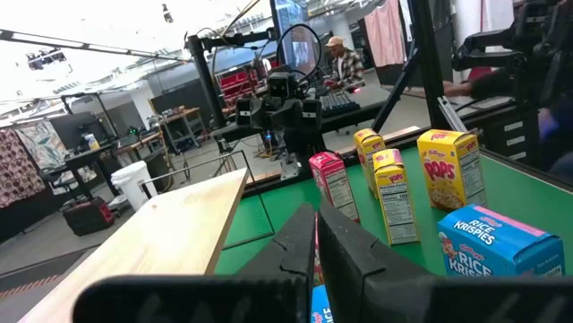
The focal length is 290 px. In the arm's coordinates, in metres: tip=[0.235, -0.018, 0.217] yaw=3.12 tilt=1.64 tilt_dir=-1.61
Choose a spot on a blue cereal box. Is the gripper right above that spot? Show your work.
Blue cereal box: at (494, 246)
Where the gripper would land: below the picture
Error right in the picture ≈ 0.115 m
Error up in the picture ≈ 0.090 m
Picture right, in the arm's axes = (cos(yaw), sin(yaw)) = (cos(3.12), sin(3.12)) = (-1.000, 0.022)
Picture up, in the arm's axes = (-sin(yaw), cos(yaw)) = (-0.022, -1.000)
Move = error right × picture right + error up × picture up = 0.115 × (-1.000, 0.022) + 0.090 × (-0.022, -1.000) = (-0.117, -0.087) m
Target = tip + move = (0.235, -0.018) + (-0.117, -0.087) = (0.118, -0.105) m
Distance to move = √((-0.117)² + (-0.087)²) = 0.146 m
Lined up (within 0.02 m)? 0.146 ≥ 0.02, so no
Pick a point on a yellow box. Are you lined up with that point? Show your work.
Yellow box: at (397, 205)
Where the gripper would land: below the picture
Error right in the picture ≈ 0.096 m
Error up in the picture ≈ 0.271 m
Picture right, in the arm's axes = (cos(yaw), sin(yaw)) = (cos(3.12), sin(3.12)) = (-1.000, 0.022)
Picture up, in the arm's axes = (-sin(yaw), cos(yaw)) = (-0.022, -1.000)
Move = error right × picture right + error up × picture up = 0.096 × (-1.000, 0.022) + 0.271 × (-0.022, -1.000) = (-0.102, -0.269) m
Target = tip + move = (0.235, -0.018) + (-0.102, -0.269) = (0.133, -0.287) m
Distance to move = √((-0.102)² + (-0.269)²) = 0.288 m
Lined up (within 0.02 m)? 0.288 ≥ 0.02, so no
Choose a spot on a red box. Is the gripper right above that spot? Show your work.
Red box: at (327, 165)
Where the gripper would land: below the picture
Error right in the picture ≈ 0.023 m
Error up in the picture ≈ 0.361 m
Picture right, in the arm's axes = (cos(yaw), sin(yaw)) = (cos(3.12), sin(3.12)) = (-1.000, 0.022)
Picture up, in the arm's axes = (-sin(yaw), cos(yaw)) = (-0.022, -1.000)
Move = error right × picture right + error up × picture up = 0.023 × (-1.000, 0.022) + 0.361 × (-0.022, -1.000) = (-0.031, -0.360) m
Target = tip + move = (0.235, -0.018) + (-0.031, -0.360) = (0.204, -0.378) m
Distance to move = √((-0.031)² + (-0.360)²) = 0.361 m
Lined up (within 0.02 m)? 0.361 ≥ 0.02, so no
